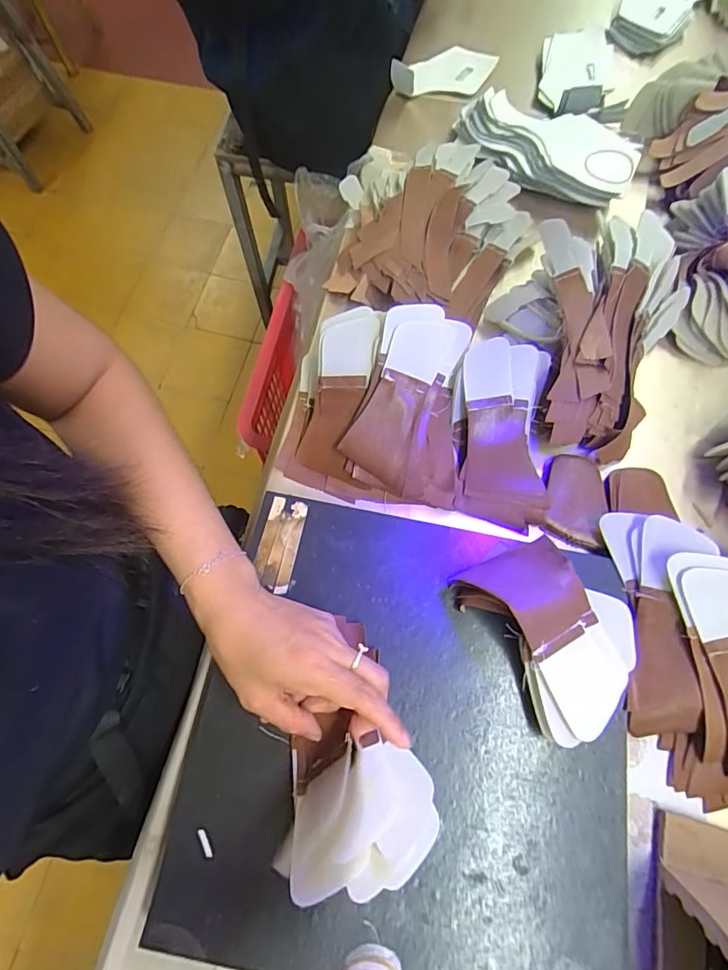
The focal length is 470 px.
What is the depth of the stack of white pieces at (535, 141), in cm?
54.2
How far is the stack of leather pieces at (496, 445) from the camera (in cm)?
42.6
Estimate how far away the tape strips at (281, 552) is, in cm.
38.6
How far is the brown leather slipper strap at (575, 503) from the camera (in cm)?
41.9
